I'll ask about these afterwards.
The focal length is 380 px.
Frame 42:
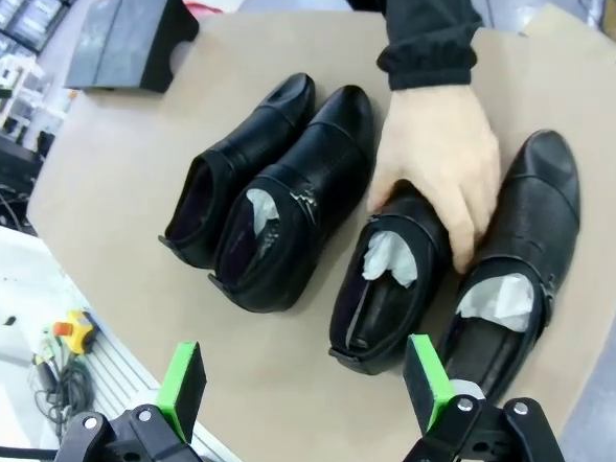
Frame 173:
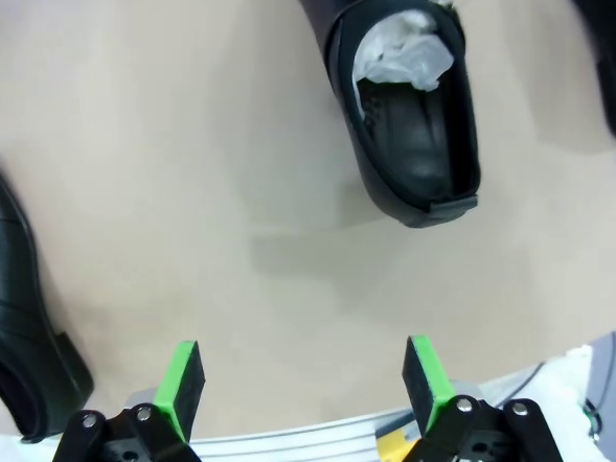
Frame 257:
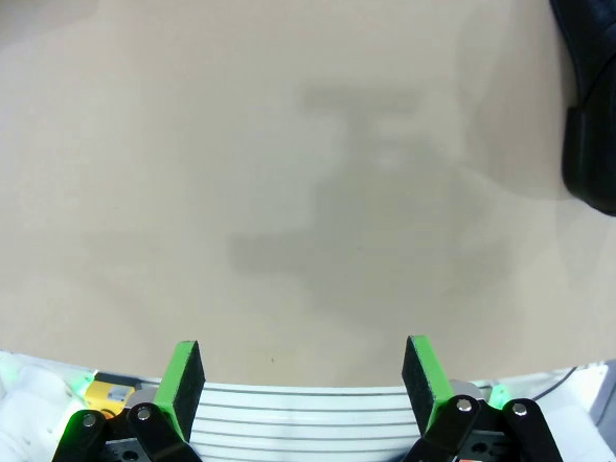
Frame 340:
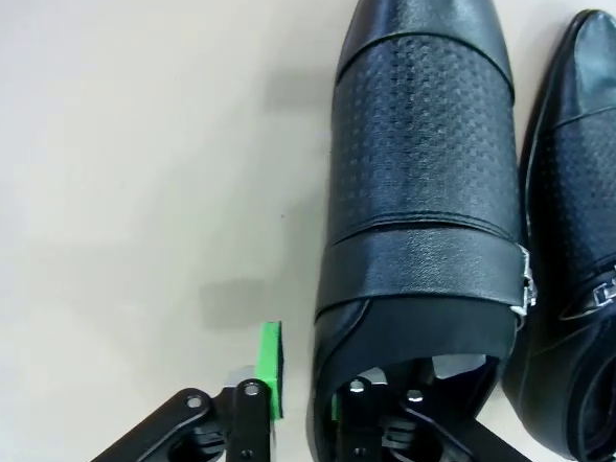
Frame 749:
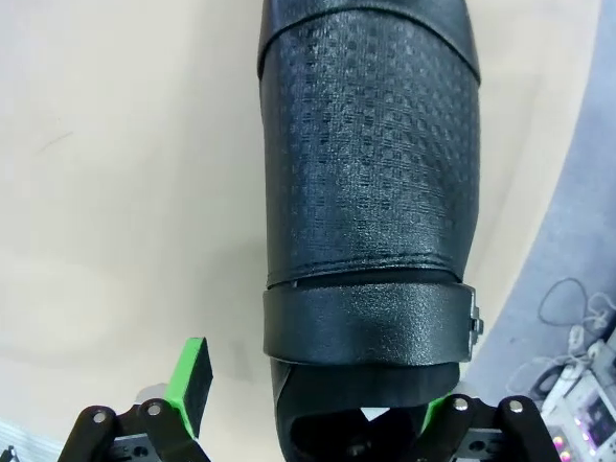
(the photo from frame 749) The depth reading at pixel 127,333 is twenty-one centimetres.
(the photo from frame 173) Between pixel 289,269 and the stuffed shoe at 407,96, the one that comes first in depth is the stuffed shoe at 407,96.
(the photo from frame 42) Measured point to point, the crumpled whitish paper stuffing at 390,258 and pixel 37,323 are eighty-eight centimetres apart.
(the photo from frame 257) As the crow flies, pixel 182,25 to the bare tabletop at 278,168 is thirteen centimetres.
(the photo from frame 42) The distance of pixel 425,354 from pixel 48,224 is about ninety-two centimetres.
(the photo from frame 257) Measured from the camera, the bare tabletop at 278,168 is twenty-seven centimetres away.
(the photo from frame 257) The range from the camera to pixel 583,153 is twenty-three centimetres.
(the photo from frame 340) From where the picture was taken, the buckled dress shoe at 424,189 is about twelve centimetres away.
